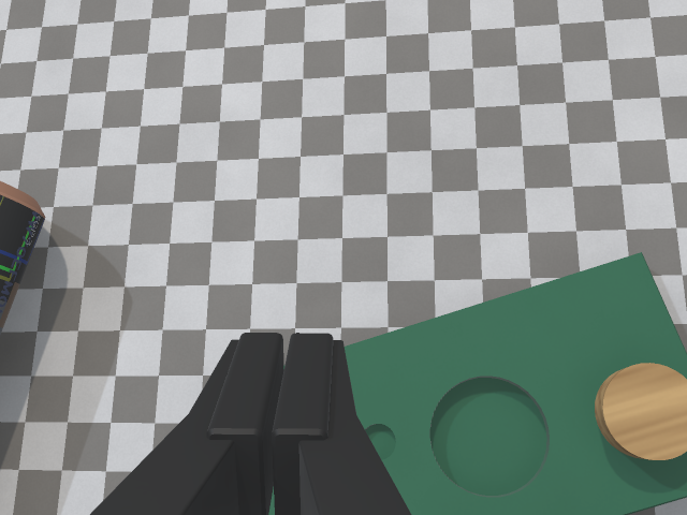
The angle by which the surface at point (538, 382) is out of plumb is 90 degrees.
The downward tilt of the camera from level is 73 degrees.
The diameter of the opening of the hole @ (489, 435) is 1.5 inches.
